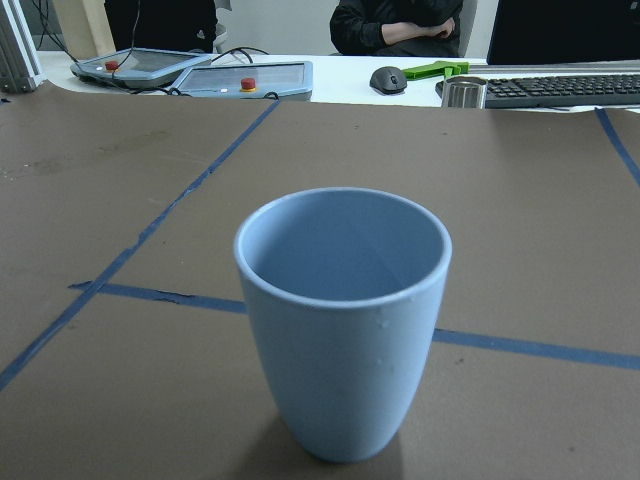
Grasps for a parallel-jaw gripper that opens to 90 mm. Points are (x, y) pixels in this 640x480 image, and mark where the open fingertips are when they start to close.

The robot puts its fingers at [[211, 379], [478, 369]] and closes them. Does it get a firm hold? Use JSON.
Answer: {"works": false, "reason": "slips"}

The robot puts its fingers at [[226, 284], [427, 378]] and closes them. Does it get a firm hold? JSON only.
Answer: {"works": true}

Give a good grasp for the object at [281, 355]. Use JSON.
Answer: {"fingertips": [[231, 297], [457, 296]]}

